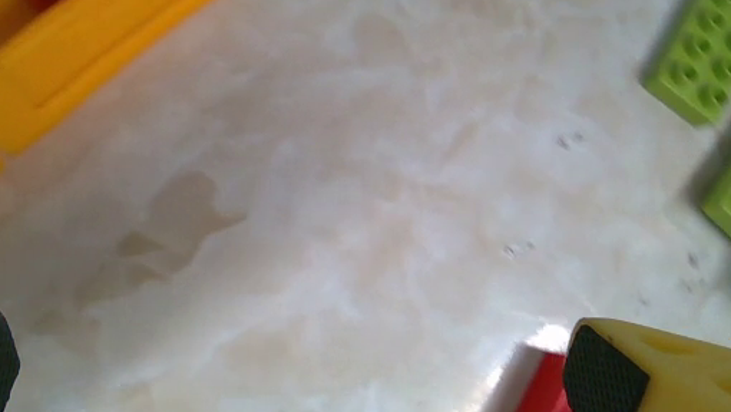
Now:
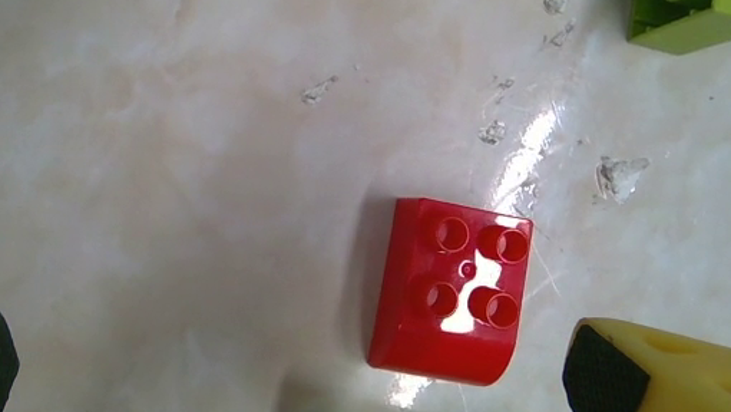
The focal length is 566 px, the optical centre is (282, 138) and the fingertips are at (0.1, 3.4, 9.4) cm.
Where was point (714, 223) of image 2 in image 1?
out of view
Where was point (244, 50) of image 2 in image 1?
[478, 197]
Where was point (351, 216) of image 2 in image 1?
[511, 348]
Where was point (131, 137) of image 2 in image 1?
[385, 223]
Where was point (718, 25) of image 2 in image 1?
out of view
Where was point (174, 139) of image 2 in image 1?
[412, 239]
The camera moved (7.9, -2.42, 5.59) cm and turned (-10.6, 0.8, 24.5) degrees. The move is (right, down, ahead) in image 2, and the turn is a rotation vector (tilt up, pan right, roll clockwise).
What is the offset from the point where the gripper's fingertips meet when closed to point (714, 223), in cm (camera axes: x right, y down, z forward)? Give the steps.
In image 1: out of view, so can't triangulate
Estimated depth ≈ 17.2 cm
Right of the camera ≈ 13.3 cm
Down from the camera ≈ 2.6 cm
Offset = (right, down, depth) - fingertips = (13.3, 2.6, 17.2) - (0.1, 3.4, 9.4) = (13.2, -0.8, 7.8) cm
Between the fingers? no
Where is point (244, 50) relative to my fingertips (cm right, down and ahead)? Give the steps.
In image 1: (478, 197)
Lens distortion: small
With the camera's turn undone = (478, 197) rotated by (10.6, -0.8, -24.5) degrees = (456, 9)
Parallax in x = 456 - 244 = 212 px
Pixels from centre = 456 - 282 = 174 px
Depth = (focal length × move right - pixels from centre × move ahead) / parallax = (566 × 7.9 - 174 × 5.59) / 212 = (4471.4 - 972.66) / 212 = 3498.74 / 212 = 16.5 cm
Right of the camera = (x - centre x) × depth / focal length = (244 - 282) × 16.5 / 566 = -1.1 cm
Down from the camera = (y - centre y) × depth / focal length = (50 - 138) × 16.5 / 566 = -2.6 cm
Offset = (right, down, depth) - fingertips = (-1.1, -2.6, 16.5) - (0.1, 3.4, 9.4) = (-1.2, -6.0, 7.1) cm
Between the fingers? no
